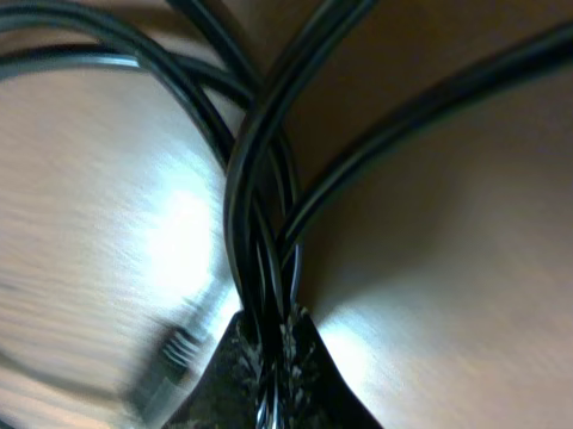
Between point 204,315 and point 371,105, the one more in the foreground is point 371,105.
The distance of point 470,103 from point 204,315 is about 76mm.
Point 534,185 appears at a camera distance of 75mm.
